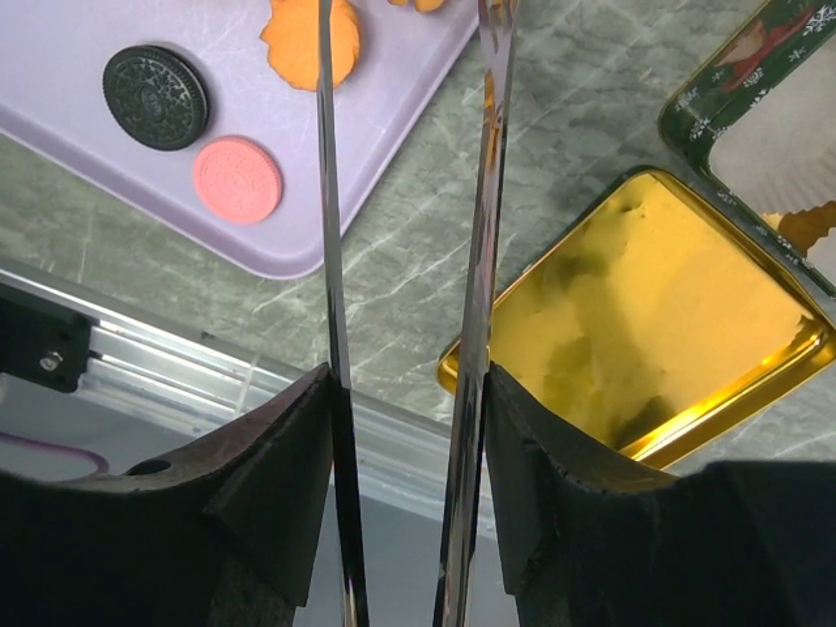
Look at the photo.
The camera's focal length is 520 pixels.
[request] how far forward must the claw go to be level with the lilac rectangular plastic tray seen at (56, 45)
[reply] Roughly 16.3 cm ahead of the tips.
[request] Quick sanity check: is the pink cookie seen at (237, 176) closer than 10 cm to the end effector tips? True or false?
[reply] false
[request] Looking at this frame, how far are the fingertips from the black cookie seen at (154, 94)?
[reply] Close to 18.8 cm.
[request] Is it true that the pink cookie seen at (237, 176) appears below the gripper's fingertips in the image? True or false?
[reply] False.
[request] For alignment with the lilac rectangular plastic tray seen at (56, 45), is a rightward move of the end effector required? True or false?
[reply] false
